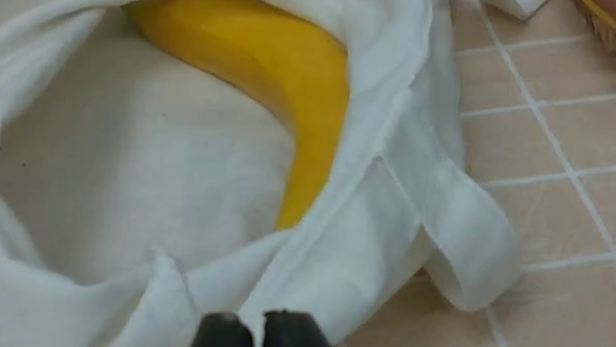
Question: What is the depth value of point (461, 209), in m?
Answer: About 0.263 m.

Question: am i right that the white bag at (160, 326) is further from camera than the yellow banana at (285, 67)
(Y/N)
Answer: N.

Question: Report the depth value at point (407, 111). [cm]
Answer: About 25.7 cm.

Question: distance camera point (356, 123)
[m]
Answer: About 0.264 m.

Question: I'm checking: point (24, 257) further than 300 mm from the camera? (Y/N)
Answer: N.

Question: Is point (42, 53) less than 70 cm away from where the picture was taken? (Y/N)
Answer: Y.

